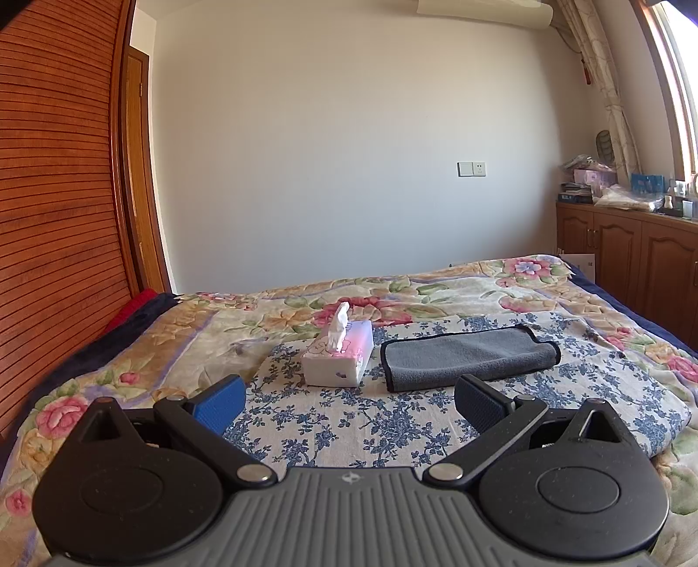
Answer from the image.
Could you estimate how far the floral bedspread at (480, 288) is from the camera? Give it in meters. approximately 0.93 m
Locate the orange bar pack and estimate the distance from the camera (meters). This image doesn't seem to have an orange bar pack in it.
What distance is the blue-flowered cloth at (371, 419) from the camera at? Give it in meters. approximately 0.41 m
